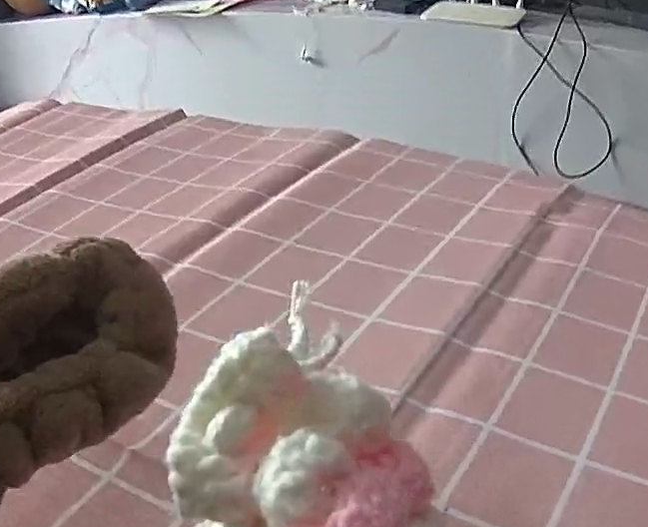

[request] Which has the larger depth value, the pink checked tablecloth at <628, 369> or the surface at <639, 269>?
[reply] the surface at <639, 269>
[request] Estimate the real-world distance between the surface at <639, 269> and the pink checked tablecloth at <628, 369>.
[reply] 3.5 in
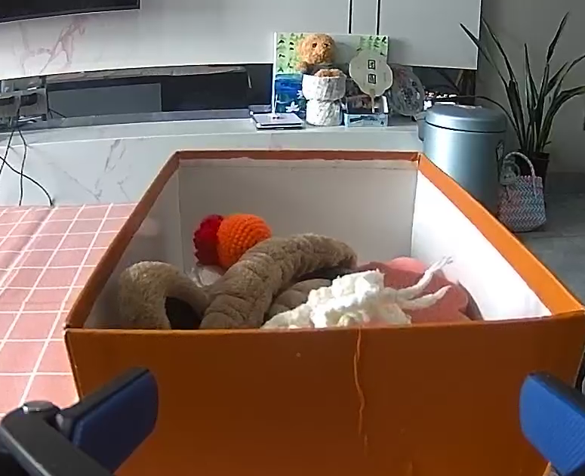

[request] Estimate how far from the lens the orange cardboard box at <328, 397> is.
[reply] 7.9 in
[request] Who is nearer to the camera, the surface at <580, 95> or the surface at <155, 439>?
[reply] the surface at <155, 439>
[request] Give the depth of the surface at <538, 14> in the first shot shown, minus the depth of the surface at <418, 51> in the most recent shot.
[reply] -16.0 in
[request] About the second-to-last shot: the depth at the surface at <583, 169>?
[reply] 54.0 in
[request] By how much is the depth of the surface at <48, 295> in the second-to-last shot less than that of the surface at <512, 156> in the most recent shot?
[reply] 61.9 in
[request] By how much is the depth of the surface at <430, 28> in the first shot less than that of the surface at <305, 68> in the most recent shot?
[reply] 11.2 in
